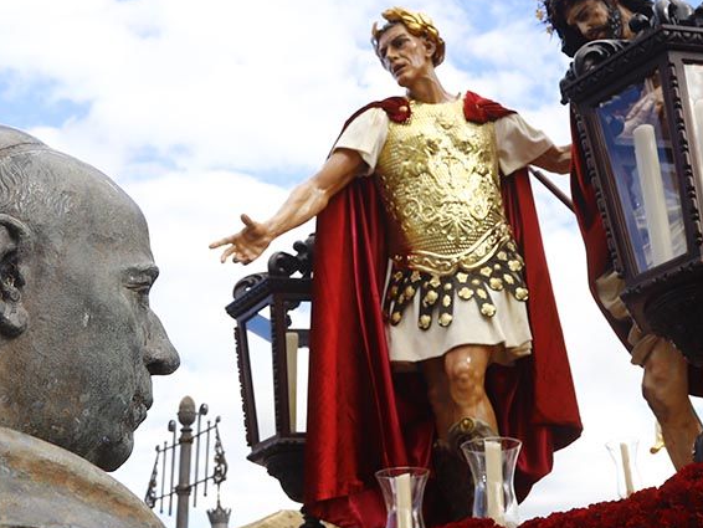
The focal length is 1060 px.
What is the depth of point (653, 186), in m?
2.129
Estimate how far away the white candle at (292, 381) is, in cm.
343.2
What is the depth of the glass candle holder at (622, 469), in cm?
296.1
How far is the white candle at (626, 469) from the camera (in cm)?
295.3
